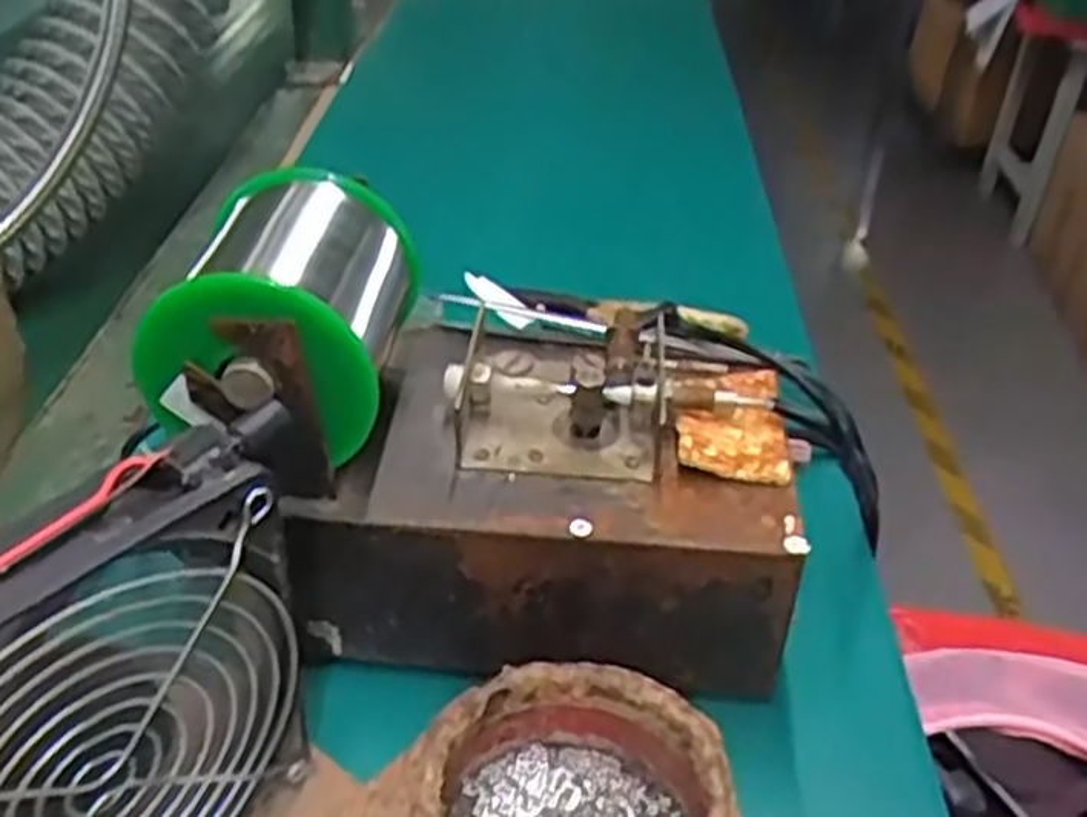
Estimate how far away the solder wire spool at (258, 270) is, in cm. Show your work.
Endpoints: (283, 168), (198, 425)
Actual span ≈ 8.5 cm
Span in pixels = √((283 - 198)² + (425 - 168)²) = 271 px
Focal length ≈ 1060 px
Distance = focal length × actual span / span in pixels = 1060 × 8.5 / 271 = 33.2 cm
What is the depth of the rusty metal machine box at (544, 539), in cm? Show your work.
Endpoints: (286, 502), (809, 552)
Actual span ≈ 18.3 cm
Span in pixels = √((809 - 286)² + (552 - 502)²) = 525 px
Distance = focal length × actual span / span in pixels = 1060 × 18.3 / 525 = 36.9 cm
